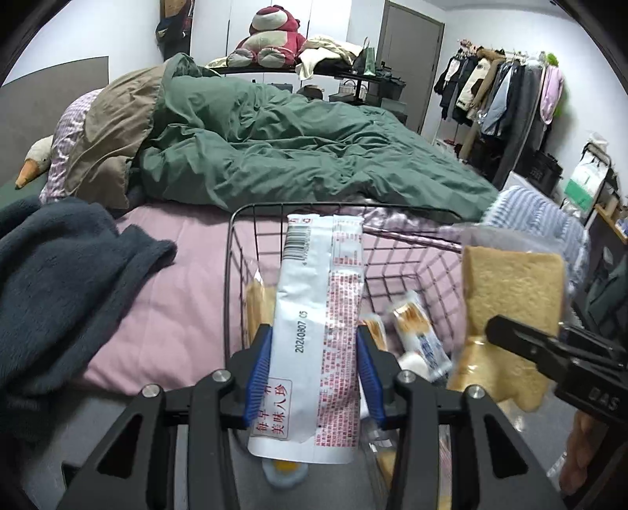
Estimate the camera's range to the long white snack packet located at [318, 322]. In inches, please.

4.7 inches

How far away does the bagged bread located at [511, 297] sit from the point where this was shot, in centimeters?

12.1 centimeters

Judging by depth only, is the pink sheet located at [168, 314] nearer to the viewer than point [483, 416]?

no

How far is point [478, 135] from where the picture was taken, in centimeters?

137.9 centimeters

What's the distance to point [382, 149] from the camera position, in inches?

25.0 inches

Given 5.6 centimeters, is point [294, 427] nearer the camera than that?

no

